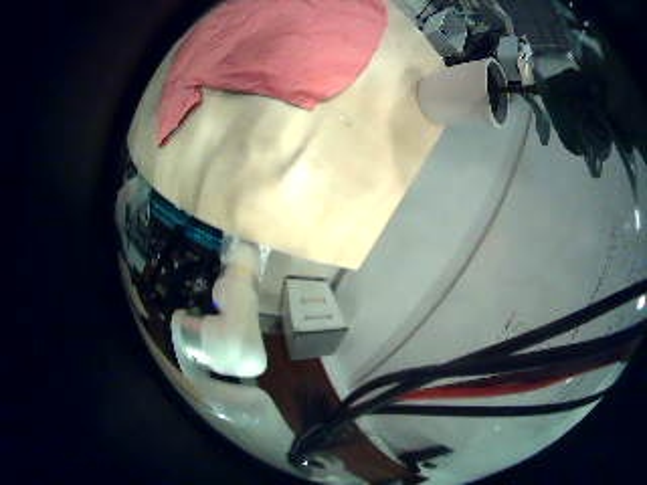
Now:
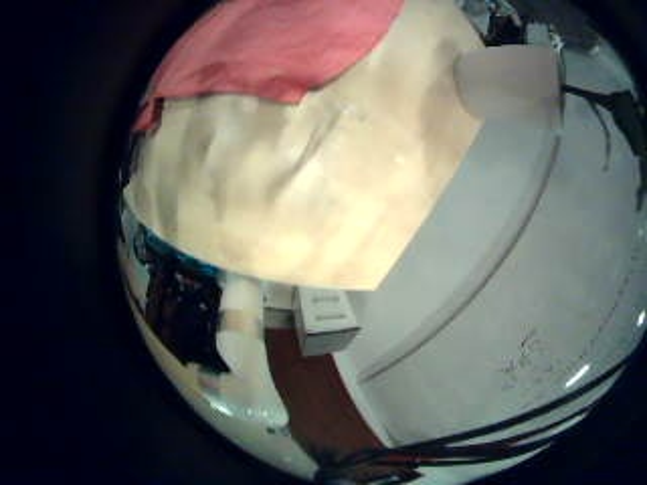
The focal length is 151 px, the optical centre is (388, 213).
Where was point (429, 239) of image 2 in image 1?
[409, 238]
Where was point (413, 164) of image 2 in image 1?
[385, 160]
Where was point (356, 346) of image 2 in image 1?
[344, 349]
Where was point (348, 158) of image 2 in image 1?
[339, 152]
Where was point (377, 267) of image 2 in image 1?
[358, 247]
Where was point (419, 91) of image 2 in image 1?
[390, 108]
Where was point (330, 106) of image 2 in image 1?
[331, 113]
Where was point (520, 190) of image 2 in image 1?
[488, 190]
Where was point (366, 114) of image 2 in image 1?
[353, 121]
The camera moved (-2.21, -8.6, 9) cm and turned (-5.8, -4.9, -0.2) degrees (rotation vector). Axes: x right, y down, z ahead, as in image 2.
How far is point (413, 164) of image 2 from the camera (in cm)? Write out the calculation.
In image 1: (385, 160)
Lens distortion: small
With the camera's turn undone = (385, 160) rotated by (5.8, 4.9, 0.2) degrees = (398, 142)
Disparity in y = 142 − 164 = -22 px
Pixels from centre = 142 − 213 = -71 px
Depth = (focal length × move down − pixels from centre × move ahead) ÷ disparity = (151 × (-8.6) − (-71) × 9) ÷ (-22) = (-1298.6 − (-639)) ÷ (-22) = -659.6 ÷ (-22) = 30.0 cm
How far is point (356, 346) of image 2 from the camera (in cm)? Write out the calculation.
In image 1: (344, 349)
Lens distortion: too large to triangulate
Depth ≈ 96.2 cm
